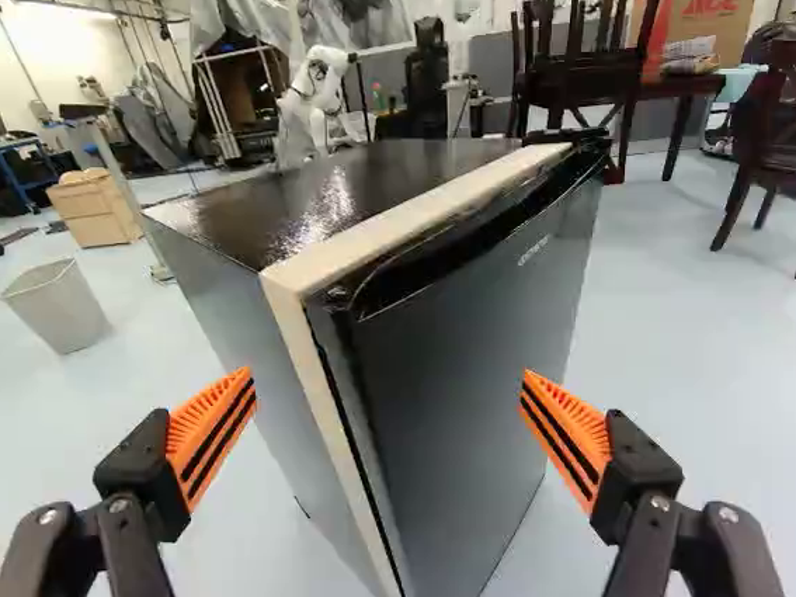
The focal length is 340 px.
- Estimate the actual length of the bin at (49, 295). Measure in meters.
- ~0.41 m
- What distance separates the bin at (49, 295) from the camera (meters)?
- ~1.43 m
